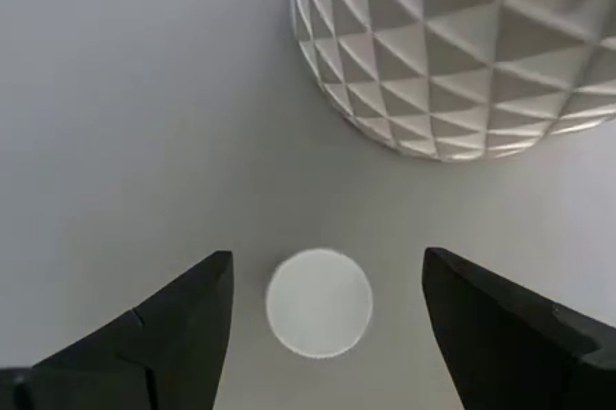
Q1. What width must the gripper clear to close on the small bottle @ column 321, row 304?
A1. 2.8 cm

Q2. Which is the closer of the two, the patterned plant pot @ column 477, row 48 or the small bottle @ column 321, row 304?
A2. the patterned plant pot

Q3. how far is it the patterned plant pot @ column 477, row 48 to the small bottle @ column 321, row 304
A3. 7.0 cm

